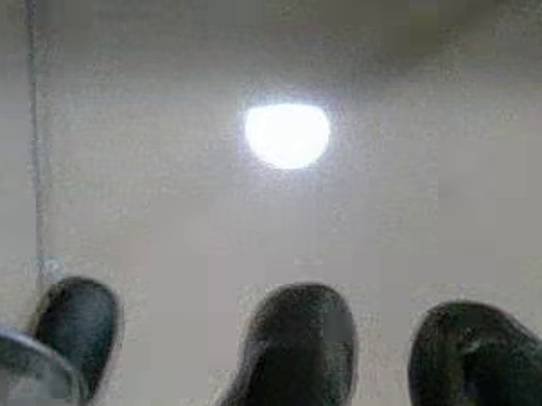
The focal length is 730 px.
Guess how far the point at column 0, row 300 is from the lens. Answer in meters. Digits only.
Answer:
0.592
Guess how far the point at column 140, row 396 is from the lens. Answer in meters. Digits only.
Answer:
0.598
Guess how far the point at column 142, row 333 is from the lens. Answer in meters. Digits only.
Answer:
0.601
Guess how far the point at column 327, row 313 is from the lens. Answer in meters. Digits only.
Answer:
0.084
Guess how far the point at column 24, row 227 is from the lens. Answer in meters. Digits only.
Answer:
0.596
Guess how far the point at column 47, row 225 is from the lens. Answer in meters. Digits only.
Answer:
0.598
